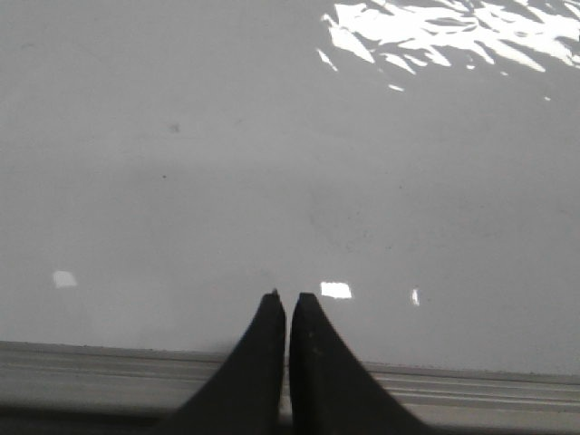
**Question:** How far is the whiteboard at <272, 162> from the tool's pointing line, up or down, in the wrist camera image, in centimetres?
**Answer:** 2.6 centimetres up.

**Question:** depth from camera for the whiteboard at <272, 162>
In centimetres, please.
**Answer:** 16.6 centimetres.

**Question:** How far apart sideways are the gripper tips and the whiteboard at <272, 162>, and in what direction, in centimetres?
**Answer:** 0.5 centimetres left.

